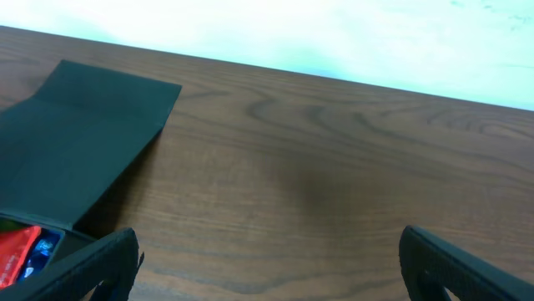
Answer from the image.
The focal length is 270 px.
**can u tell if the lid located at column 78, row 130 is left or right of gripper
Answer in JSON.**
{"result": "left"}

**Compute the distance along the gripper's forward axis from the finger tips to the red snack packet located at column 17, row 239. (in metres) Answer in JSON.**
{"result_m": 0.129}

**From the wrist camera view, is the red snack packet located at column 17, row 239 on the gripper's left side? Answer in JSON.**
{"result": true}

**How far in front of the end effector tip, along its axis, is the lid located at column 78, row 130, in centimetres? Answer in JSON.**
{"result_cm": 26.6}

